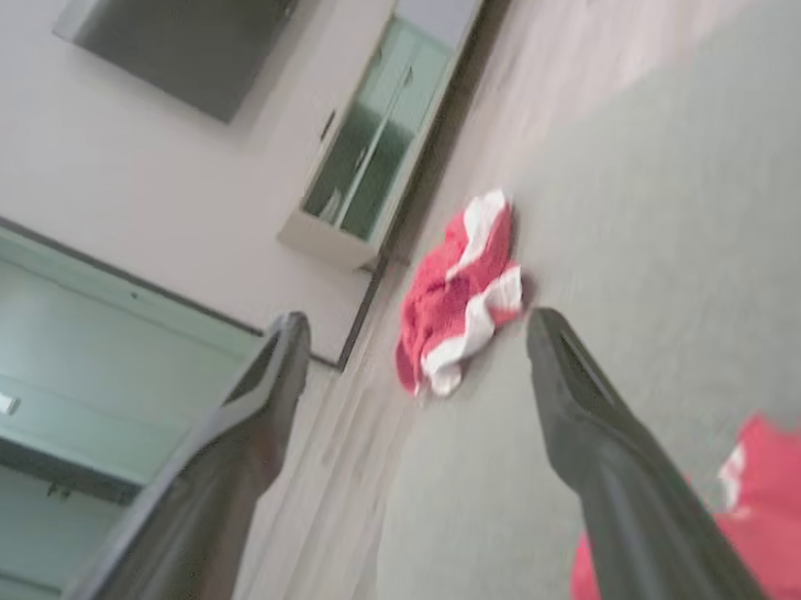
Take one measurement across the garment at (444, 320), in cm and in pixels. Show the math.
True size: about 18.7 cm
Edges: (400, 381), (510, 233)
Apparent size = sqrt((510 - 400)^2 + (381 - 233)^2) = 184 px
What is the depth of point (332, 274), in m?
2.42
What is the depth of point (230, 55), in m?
2.28
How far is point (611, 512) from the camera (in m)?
0.07
